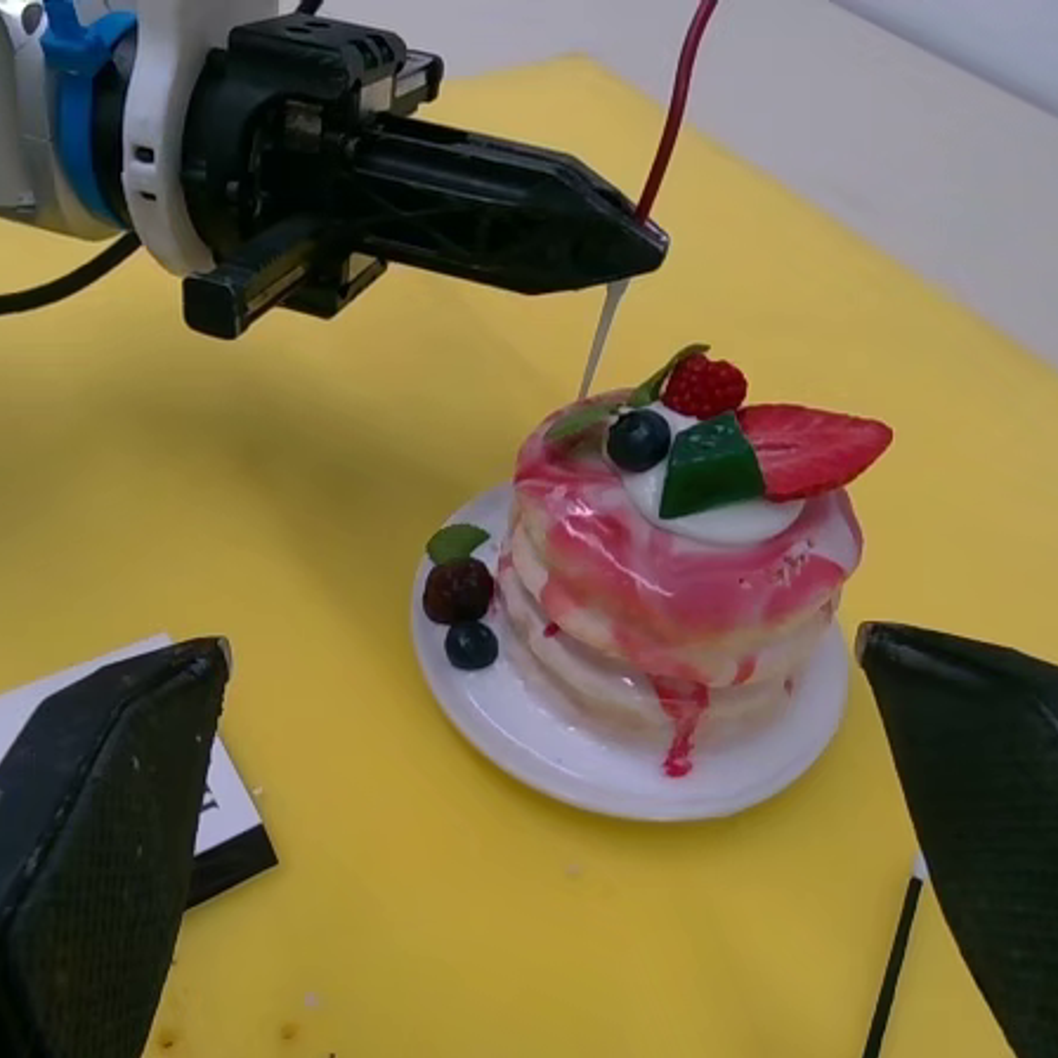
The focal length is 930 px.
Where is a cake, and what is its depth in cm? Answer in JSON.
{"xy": [683, 549], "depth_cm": 20.1}
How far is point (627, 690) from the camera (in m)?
0.218
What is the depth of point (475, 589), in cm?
24.9
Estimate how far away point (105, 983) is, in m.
0.069
